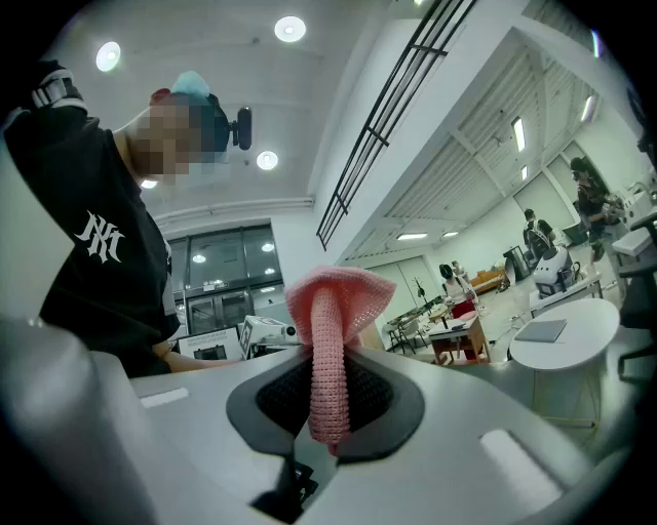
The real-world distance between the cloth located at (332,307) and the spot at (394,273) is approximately 5.77 meters.
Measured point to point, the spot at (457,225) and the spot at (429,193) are 3.34 meters apart.
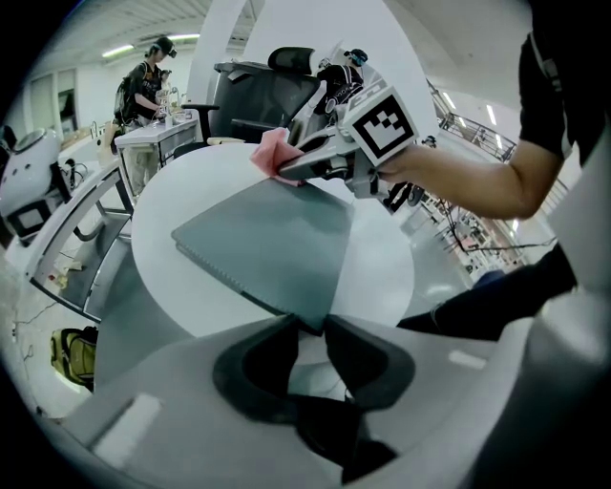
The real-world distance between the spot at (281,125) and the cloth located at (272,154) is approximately 0.80 meters.
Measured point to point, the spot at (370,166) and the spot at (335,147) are 0.05 meters apart.
